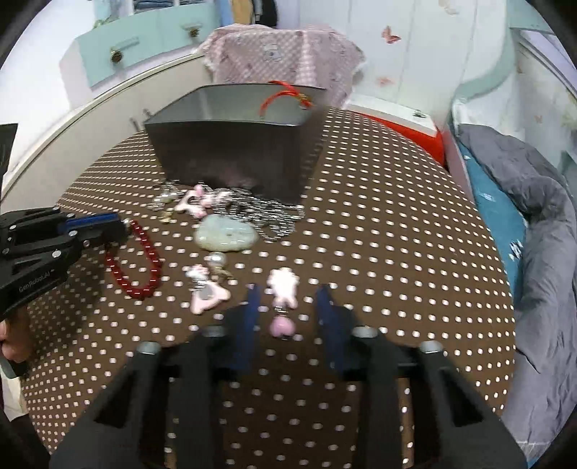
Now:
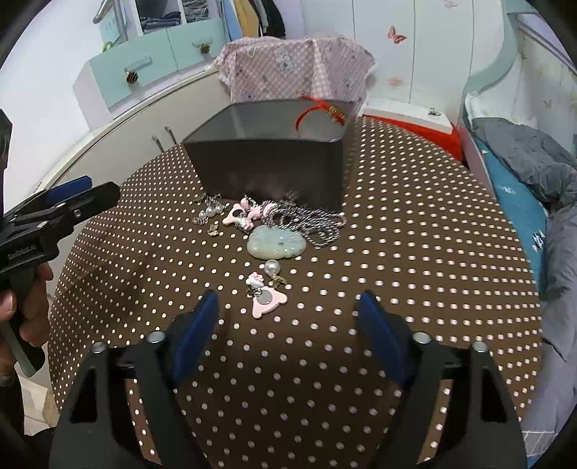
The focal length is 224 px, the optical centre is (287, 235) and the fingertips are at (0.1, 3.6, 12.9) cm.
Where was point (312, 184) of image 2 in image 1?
[268, 173]
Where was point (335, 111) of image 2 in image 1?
[304, 98]
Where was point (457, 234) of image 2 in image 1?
[428, 237]
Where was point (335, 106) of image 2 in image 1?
[306, 93]
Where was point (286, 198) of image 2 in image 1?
[241, 186]
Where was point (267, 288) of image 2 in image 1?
[210, 283]
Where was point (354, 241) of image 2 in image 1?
[309, 237]
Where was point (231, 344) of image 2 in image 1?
[172, 340]
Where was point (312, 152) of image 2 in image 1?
[267, 136]
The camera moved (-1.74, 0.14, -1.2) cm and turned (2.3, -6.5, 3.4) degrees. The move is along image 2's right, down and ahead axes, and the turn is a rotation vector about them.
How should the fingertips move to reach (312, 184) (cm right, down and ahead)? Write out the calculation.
Same point in image 1: (268, 173)
Lens distortion: small
With the camera's turn undone = (268, 173) rotated by (-2.3, 6.5, -3.4) degrees = (290, 183)
Parallax in x = 290 - 312 = -22 px
Pixels from centre = 290 - 287 = 3 px
Depth = (focal length * move right - pixels from centre * move ahead) / parallax = (224 * (-1.74) - 3 * (-1.2)) / (-22) = (-389.76 - (-3.6)) / (-22) = -386.16 / (-22) = 17.6 cm
Right of the camera = (x - centre x) * depth / focal length = (312 - 287) * 17.6 / 224 = 2.0 cm
Down from the camera = (y - centre y) * depth / focal length = (184 - 235) * 17.6 / 224 = -4.0 cm
From the fingertips = (right, down, depth) - fingertips = (2.0, -4.0, 17.6) - (0.1, 3.6, 12.9) = (1.9, -7.6, 4.7) cm
Between the fingers? no
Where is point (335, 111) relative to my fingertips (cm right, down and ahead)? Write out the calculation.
Same point in image 1: (304, 98)
Lens distortion: too large to triangulate
Depth by eye ≈ 19.5 cm
Right of the camera ≈ 4.8 cm
Down from the camera ≈ -12.3 cm
From the fingertips = (right, down, depth) - fingertips = (4.8, -12.3, 19.5) - (0.1, 3.6, 12.9) = (4.7, -15.9, 6.6) cm
Between the fingers? no
